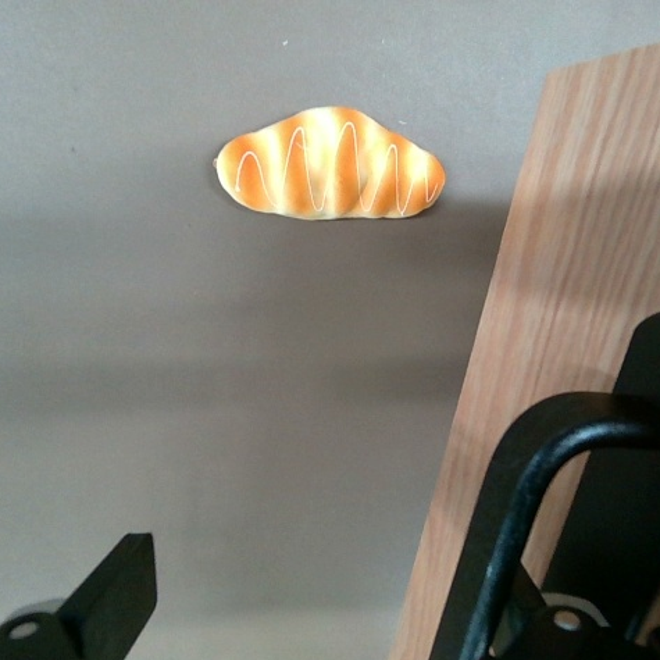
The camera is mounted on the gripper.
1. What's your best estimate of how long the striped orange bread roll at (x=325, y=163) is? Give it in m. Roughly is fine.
Approx. 0.13 m.
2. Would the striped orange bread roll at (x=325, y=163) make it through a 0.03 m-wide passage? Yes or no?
No.
